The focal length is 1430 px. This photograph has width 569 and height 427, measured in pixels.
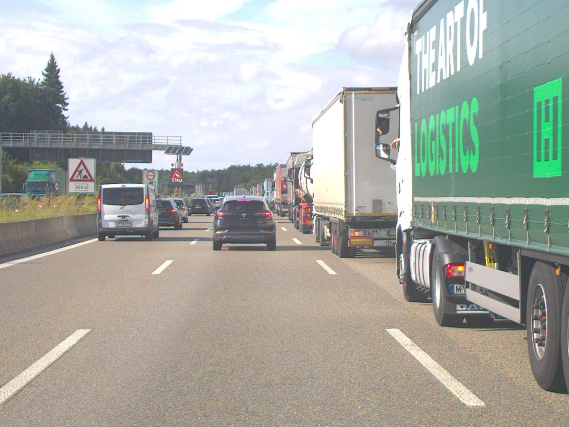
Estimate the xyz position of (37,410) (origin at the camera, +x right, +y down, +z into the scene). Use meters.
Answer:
(-1.78, 1.41, 10.29)

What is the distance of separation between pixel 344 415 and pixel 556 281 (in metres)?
2.01

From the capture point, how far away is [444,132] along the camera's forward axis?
17.2m

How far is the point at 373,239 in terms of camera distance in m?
32.8

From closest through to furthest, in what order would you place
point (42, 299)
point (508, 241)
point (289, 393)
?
point (289, 393) → point (508, 241) → point (42, 299)

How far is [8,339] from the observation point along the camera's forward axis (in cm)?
1542

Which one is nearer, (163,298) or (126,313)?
(126,313)

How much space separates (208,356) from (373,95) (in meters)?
19.2

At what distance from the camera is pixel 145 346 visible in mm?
14613

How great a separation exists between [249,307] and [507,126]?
7826mm

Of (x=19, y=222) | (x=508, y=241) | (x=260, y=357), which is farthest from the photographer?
(x=19, y=222)

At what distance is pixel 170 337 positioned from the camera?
51.3ft

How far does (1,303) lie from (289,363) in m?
8.21

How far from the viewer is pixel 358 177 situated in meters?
32.3

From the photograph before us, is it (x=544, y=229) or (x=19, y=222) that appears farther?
(x=19, y=222)

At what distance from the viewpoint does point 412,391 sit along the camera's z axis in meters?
11.4

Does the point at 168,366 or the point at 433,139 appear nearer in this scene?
the point at 168,366

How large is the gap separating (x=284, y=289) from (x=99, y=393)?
12.5 meters

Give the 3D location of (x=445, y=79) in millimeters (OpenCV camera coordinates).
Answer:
(1904, -1571, 16989)

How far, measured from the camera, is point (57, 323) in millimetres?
17305

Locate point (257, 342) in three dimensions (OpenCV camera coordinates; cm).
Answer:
(-29, 134, 1503)

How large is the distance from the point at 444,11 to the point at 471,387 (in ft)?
22.4

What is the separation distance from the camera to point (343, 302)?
20764 mm
